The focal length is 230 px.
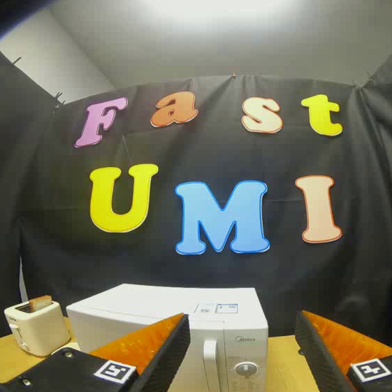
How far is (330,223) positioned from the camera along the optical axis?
72.3 cm

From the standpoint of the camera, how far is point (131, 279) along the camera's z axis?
80.5cm

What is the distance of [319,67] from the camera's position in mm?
1442

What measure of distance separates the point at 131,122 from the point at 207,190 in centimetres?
57.8

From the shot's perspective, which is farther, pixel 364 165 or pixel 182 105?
pixel 182 105

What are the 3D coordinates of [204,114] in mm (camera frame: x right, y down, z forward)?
(21, -416, 969)

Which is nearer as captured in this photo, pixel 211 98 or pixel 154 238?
pixel 154 238

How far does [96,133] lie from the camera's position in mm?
1074

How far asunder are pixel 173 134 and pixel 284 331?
1010 mm

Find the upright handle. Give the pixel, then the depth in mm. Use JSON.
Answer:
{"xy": [209, 367], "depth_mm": 262}

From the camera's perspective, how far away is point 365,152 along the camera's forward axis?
2.343 feet

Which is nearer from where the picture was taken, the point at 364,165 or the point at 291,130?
the point at 364,165

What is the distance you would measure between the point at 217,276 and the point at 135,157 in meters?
0.66

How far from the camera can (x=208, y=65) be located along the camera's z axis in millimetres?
1889

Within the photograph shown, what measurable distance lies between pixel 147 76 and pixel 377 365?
104.91 inches

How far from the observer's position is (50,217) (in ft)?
3.10

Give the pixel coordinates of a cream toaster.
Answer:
(37, 327)

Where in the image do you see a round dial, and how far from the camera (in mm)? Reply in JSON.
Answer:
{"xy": [246, 369], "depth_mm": 259}

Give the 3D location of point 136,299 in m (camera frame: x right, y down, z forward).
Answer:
(-0.142, 0.246, 0.438)

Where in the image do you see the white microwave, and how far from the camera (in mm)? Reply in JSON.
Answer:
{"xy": [190, 303], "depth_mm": 410}

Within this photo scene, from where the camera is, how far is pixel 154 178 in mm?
917
